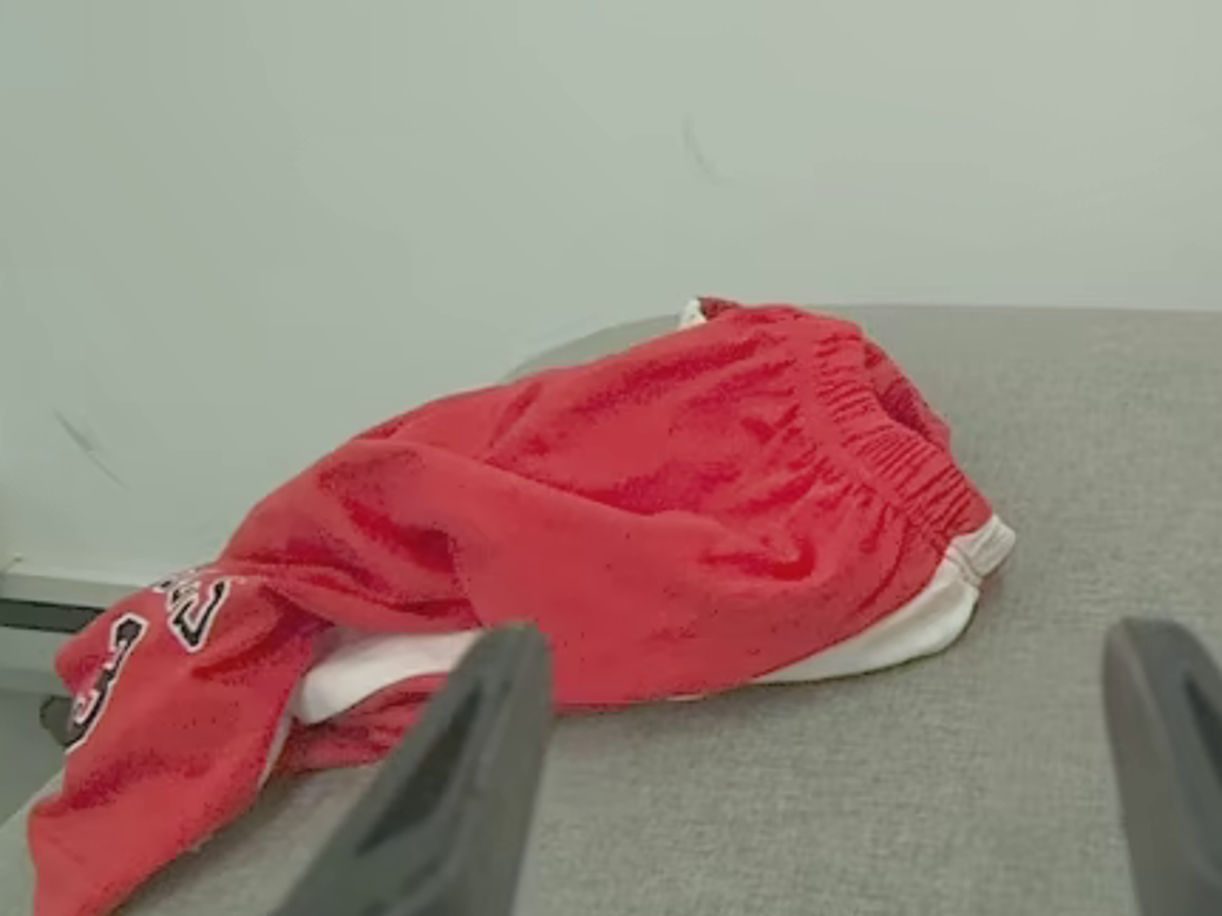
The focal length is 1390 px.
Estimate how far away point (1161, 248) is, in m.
0.672
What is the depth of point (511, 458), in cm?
37.9
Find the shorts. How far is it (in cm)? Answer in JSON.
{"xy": [582, 523], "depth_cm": 29.9}
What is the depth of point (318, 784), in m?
0.326
